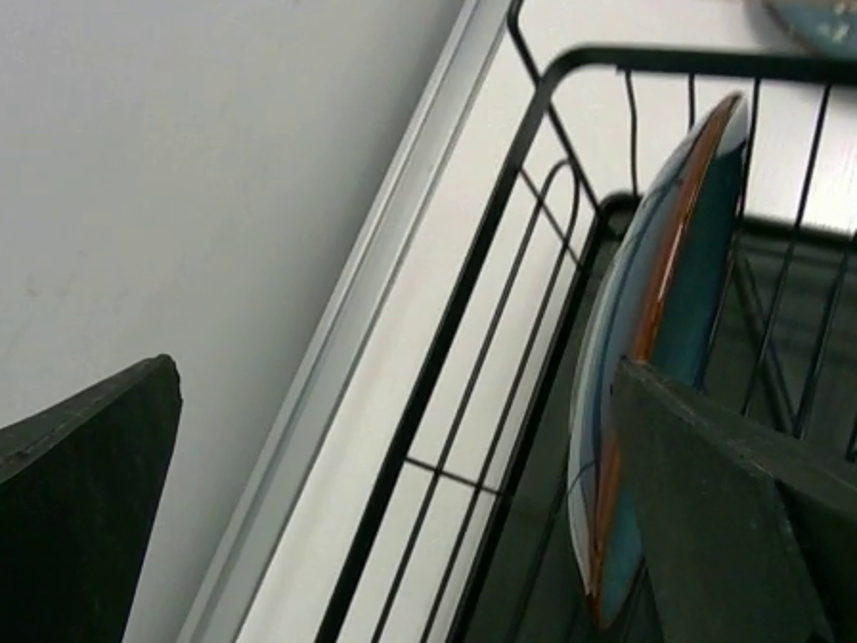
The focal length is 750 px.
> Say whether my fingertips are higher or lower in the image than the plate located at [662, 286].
lower
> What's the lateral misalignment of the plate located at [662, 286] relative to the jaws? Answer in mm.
76 millimeters to the right
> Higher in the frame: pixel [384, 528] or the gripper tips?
the gripper tips
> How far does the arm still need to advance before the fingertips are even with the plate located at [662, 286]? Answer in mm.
58 millimeters
